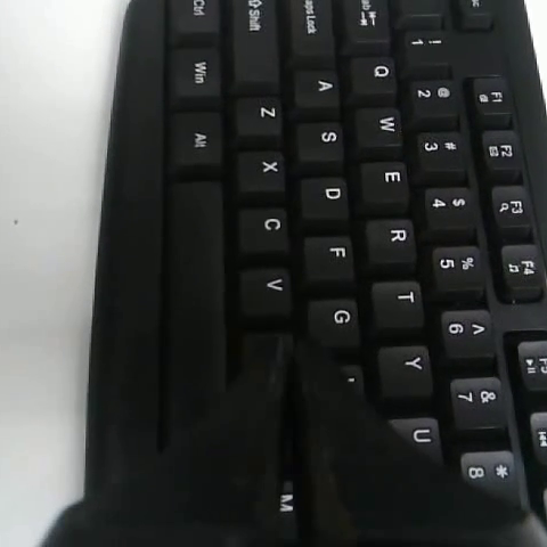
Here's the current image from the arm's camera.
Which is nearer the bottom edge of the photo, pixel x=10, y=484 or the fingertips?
Pixel x=10, y=484 is nearer the bottom of the photo than the fingertips.
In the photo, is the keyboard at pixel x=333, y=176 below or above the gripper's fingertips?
In the photo, the keyboard at pixel x=333, y=176 is above the gripper's fingertips.
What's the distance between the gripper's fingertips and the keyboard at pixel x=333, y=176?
3.2 inches, roughly.
